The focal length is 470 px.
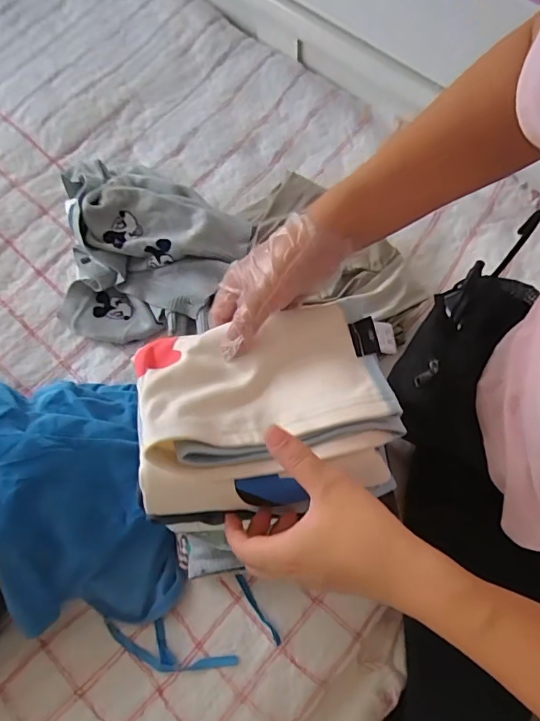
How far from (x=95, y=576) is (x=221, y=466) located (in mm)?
272

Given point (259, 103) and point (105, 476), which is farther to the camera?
point (259, 103)

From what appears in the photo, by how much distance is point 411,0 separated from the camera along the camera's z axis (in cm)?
65.7

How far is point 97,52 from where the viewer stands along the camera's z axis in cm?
85.2

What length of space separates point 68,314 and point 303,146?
436 millimetres

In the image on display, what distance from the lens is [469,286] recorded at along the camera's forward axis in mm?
452

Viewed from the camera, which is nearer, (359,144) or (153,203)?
(153,203)

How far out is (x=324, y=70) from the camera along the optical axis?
0.829 meters

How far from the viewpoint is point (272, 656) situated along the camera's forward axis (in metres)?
0.463

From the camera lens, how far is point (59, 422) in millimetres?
515

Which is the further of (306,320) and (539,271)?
(539,271)

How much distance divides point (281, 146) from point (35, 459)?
585mm

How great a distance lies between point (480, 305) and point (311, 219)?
22.0 cm

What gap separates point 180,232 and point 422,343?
0.324 metres

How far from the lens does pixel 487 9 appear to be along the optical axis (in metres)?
0.626

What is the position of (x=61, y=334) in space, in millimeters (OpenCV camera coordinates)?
(-282, -31, 644)

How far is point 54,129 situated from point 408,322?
614 millimetres

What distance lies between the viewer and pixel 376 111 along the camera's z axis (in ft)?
2.674

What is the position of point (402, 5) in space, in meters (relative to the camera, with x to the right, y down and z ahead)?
(0.170, -0.448, 0.665)

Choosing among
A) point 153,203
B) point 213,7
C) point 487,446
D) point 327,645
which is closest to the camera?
point 487,446

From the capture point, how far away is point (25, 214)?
2.311 feet

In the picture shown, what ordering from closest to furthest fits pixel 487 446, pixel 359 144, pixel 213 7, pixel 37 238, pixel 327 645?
pixel 487 446 → pixel 327 645 → pixel 37 238 → pixel 359 144 → pixel 213 7

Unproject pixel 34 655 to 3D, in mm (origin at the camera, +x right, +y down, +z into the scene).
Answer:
(-257, 323, 479)
